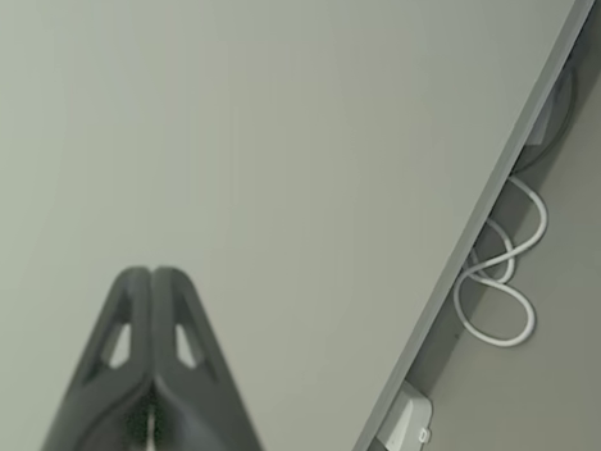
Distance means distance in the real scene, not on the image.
Q1. Can you measure pixel (x=423, y=58) to pixel (x=591, y=335)? Roughly is fine.
A1. 33 centimeters

Q2. Tell me the distance between the camera and pixel (x=591, y=335). Roughly is fine.
A2. 69 centimeters

Q3. What's the camera's distance to pixel (x=410, y=133)? Roughly is fine.
A3. 74 centimeters

Q4. Pixel (x=86, y=258) and pixel (x=182, y=147): distance? Roughly is fine.
A4. 18 centimeters

Q5. Pixel (x=287, y=65) to pixel (x=410, y=133), how far? Roughly is fine.
A5. 16 centimeters

Q6. Say the depth of pixel (x=287, y=65). Roughly is fine.
A6. 67 centimeters

Q7. Judge whether pixel (x=423, y=58) lies more than 100 centimeters away from the camera. Write 1 for yes and 0 for no.
A7. 0

Q8. What's the distance from my viewpoint to pixel (x=182, y=147)? Roughly is fine.
A8. 68 centimeters

